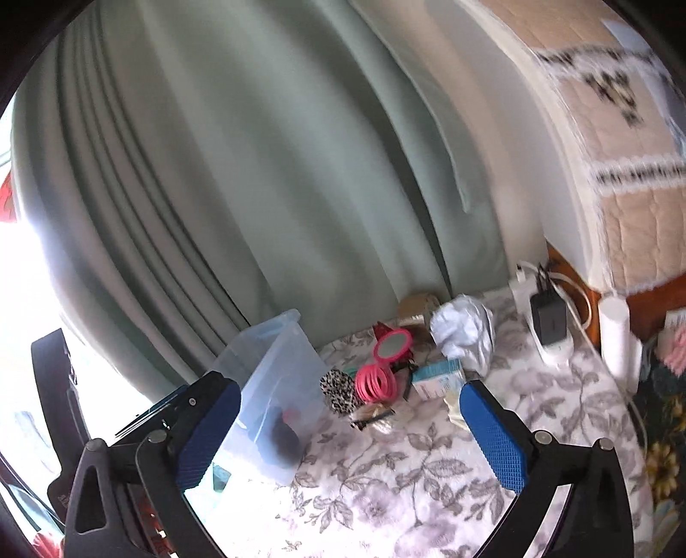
- estimated depth of the spot at (x=480, y=181) (centimetres): 35.5
- camera range to the spot at (x=379, y=301) (centimetres): 56.7
- 3D distance between the spot at (x=208, y=145) and the spot at (x=487, y=268) (centimetres): 60.3
- est. distance the spot at (x=379, y=301) to the spot at (x=277, y=253) (centimetres): 23.8
- depth reading for the spot at (x=208, y=145) (centimetres): 40.3
